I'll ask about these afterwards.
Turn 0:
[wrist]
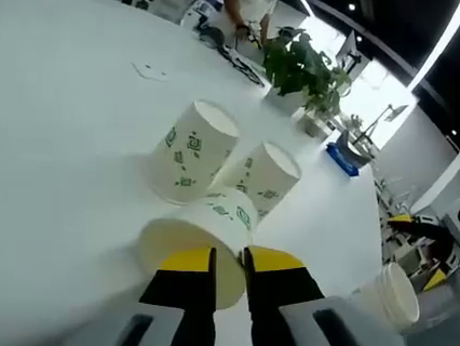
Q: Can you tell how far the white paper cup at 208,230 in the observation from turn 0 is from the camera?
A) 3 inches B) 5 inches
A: B
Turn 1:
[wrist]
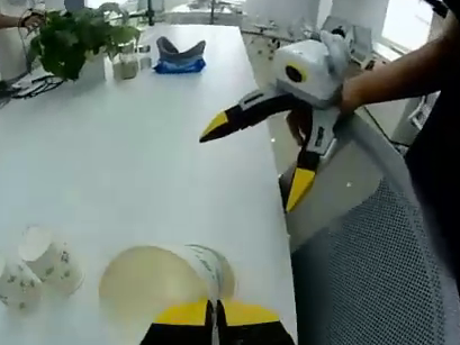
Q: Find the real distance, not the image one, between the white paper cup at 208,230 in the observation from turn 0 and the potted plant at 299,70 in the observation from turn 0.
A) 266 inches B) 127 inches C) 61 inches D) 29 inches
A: D
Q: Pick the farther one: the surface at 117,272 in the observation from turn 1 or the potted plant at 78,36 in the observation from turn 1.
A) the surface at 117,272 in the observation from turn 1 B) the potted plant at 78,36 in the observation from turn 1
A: B
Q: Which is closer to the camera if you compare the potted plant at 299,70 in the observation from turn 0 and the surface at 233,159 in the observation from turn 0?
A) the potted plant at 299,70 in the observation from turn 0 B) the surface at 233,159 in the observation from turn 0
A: B
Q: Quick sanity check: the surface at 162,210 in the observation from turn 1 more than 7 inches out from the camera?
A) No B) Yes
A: B
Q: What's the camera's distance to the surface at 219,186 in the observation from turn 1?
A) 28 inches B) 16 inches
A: B
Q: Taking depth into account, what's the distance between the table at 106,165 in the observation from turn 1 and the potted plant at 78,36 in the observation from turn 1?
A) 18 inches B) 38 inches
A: A
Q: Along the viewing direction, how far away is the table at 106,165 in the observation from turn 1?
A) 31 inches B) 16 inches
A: B
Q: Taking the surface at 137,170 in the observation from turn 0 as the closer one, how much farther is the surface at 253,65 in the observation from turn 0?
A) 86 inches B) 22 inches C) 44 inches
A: C
